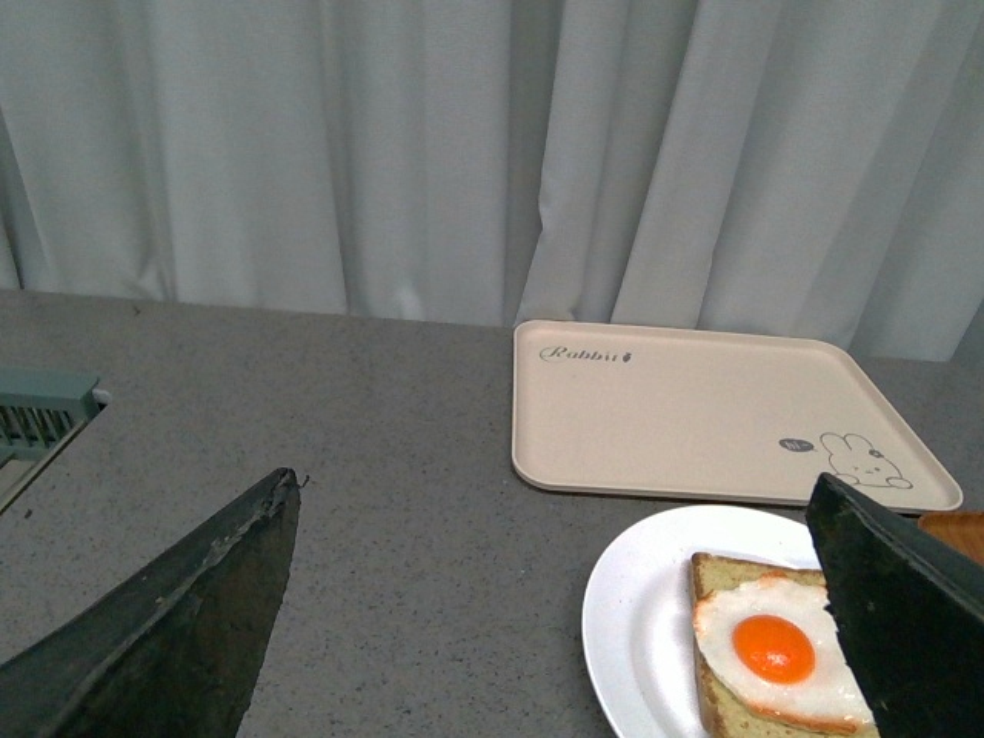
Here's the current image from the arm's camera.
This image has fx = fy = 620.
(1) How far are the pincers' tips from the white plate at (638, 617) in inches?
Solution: 12.5 inches.
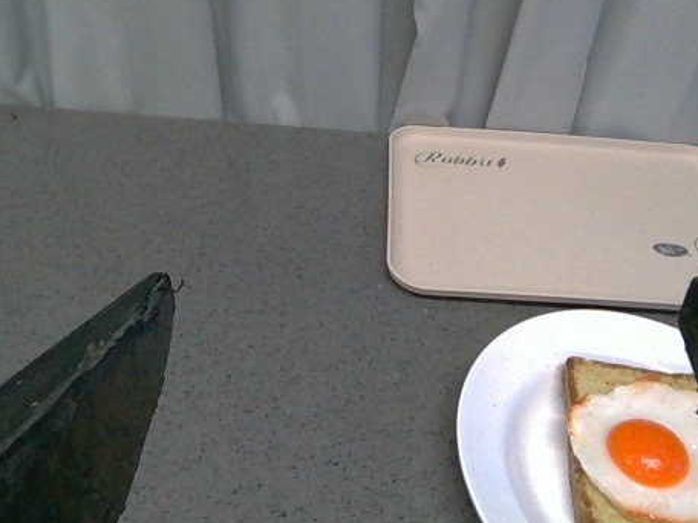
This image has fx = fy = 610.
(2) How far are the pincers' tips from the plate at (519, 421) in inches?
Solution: 12.6 inches.
